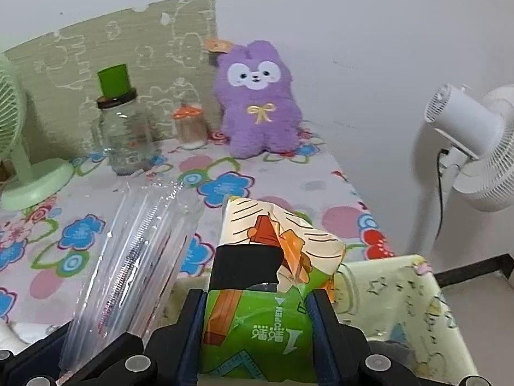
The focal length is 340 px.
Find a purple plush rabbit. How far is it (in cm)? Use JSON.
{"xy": [252, 85], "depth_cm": 53.2}
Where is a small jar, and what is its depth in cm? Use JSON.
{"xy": [191, 127], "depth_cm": 58.7}
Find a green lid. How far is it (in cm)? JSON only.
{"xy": [115, 77], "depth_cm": 47.4}
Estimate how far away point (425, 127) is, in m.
0.730
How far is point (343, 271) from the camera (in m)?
0.210
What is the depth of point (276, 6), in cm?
55.0
